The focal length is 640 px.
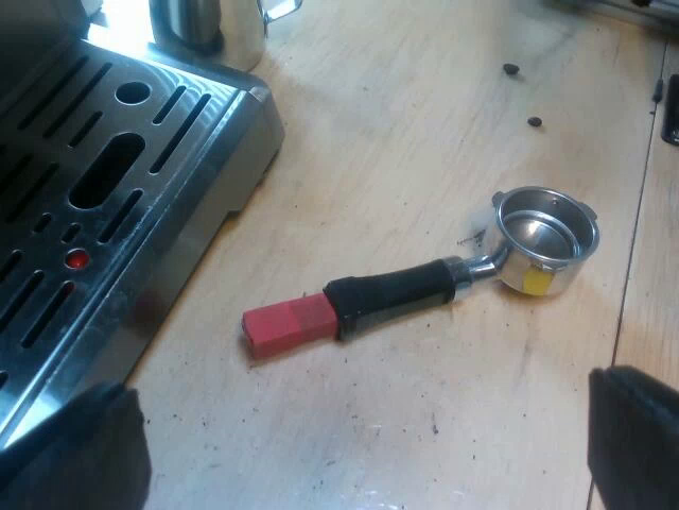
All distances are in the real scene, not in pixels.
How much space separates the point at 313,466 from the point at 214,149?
17.8 cm

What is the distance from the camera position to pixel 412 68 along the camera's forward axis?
495 millimetres

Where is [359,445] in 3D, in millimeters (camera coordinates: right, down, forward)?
(5, 88, 326)

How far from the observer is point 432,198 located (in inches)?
16.64

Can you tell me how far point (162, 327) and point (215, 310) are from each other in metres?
0.030

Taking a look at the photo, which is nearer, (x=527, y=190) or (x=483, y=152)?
(x=527, y=190)

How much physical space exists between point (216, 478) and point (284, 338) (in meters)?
0.074

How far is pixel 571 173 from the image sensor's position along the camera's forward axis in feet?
1.459

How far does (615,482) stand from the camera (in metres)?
0.111

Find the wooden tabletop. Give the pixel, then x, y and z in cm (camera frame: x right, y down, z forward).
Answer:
[404, 137], at (4.0, -9.4, 45.2)

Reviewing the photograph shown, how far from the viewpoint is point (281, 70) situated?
48.1cm

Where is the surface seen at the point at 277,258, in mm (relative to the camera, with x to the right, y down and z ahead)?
(-43, -8, 386)

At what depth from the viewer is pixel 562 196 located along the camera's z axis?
0.382m

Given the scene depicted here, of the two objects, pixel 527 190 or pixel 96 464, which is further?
pixel 527 190

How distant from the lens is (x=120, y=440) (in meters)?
0.107

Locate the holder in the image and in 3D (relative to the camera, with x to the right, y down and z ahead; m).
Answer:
(424, 286), at (0.042, 0.008, 0.353)

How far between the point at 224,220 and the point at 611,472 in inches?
12.53

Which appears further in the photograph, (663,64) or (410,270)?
(663,64)

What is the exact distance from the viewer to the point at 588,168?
44.9cm
